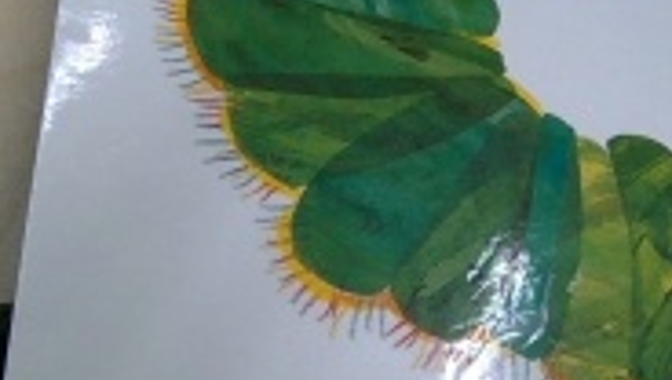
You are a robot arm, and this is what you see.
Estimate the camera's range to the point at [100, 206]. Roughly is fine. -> Approximately 8 centimetres.
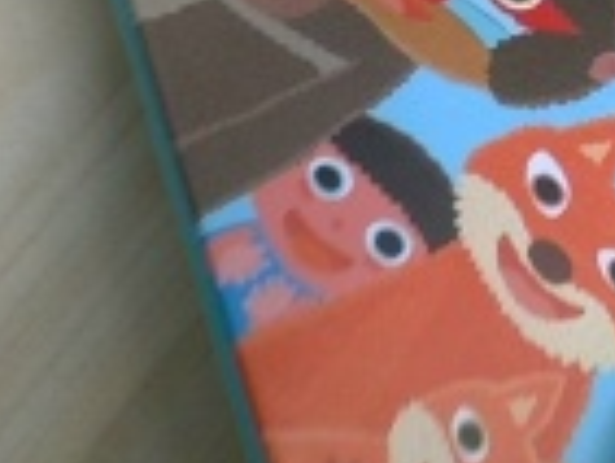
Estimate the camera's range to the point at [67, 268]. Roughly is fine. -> Approximately 13 centimetres.
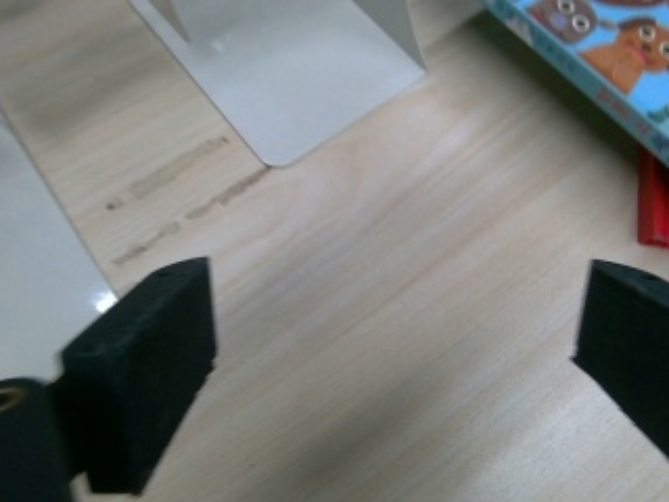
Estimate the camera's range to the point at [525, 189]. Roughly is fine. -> Approximately 18 centimetres.
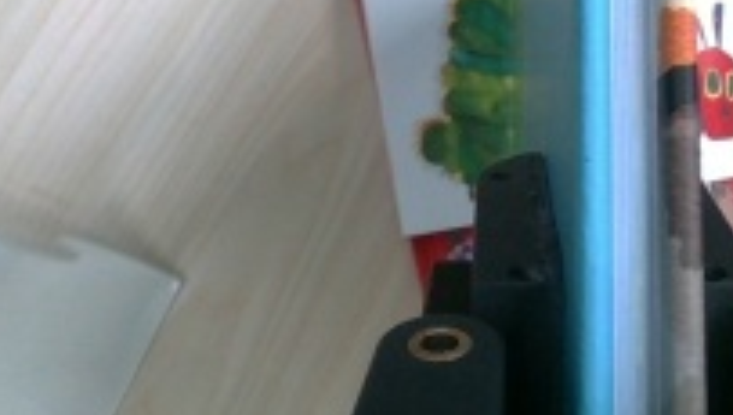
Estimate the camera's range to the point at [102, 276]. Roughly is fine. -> Approximately 35 centimetres.
